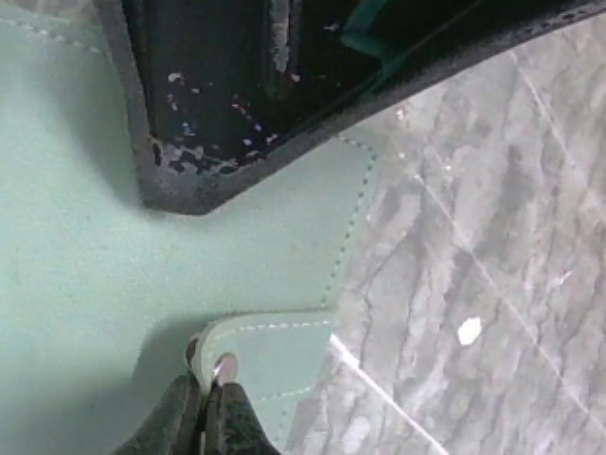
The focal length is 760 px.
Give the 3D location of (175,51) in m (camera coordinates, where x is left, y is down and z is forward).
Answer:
(0.018, -0.025, 0.110)

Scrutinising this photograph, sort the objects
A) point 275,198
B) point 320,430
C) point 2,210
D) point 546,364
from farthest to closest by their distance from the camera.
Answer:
point 546,364, point 320,430, point 275,198, point 2,210

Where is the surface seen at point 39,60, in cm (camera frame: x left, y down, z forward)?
(4.6, -2.9, 13.2)

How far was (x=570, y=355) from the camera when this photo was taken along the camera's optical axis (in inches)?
8.51

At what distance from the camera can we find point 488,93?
7.33 inches

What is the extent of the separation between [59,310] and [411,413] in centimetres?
10.0

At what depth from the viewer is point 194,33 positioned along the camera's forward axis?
4.20 inches

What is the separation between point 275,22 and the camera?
103 mm

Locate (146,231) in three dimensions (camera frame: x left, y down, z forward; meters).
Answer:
(0.030, 0.001, 0.143)

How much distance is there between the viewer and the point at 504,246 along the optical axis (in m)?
0.198

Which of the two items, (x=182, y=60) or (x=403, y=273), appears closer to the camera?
(x=182, y=60)

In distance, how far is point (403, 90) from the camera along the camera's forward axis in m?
0.107

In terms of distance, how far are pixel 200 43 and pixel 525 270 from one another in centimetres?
12.4

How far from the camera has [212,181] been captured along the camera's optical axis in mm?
128

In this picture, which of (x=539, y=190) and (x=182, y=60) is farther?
(x=539, y=190)

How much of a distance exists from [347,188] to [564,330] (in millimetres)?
88

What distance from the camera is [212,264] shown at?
0.492 ft

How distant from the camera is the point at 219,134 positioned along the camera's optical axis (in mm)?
119

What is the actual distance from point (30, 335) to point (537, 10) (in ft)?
0.327

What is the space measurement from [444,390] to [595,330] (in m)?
0.050

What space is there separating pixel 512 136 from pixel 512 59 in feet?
0.059

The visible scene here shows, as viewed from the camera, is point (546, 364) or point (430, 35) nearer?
point (430, 35)

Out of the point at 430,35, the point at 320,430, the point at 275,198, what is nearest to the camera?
the point at 430,35
